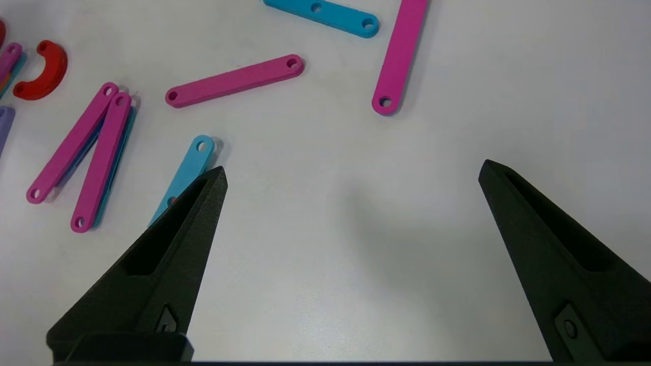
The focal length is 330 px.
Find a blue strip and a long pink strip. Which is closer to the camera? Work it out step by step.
Blue strip: at (193, 166), depth ≈ 26.5 cm
Long pink strip: at (80, 133), depth ≈ 30.0 cm
Depths: 26.5 < 30.0
Closer to the camera: blue strip
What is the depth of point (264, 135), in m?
0.272
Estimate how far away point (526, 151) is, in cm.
22.7
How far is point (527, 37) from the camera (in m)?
0.247
